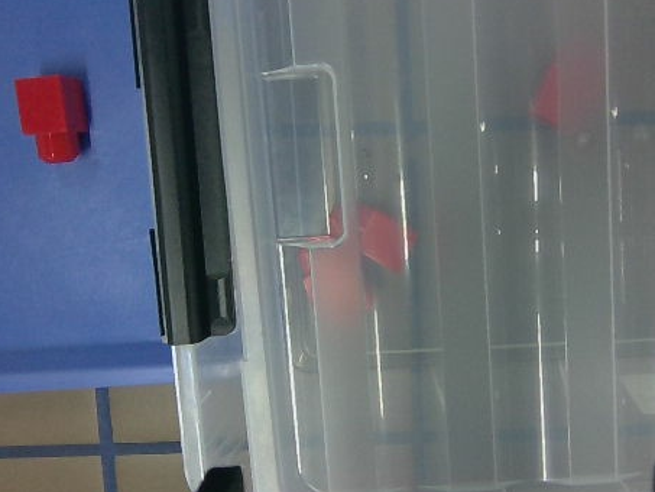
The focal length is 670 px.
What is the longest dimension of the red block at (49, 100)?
5.9 centimetres.

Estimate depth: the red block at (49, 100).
45.1 centimetres.

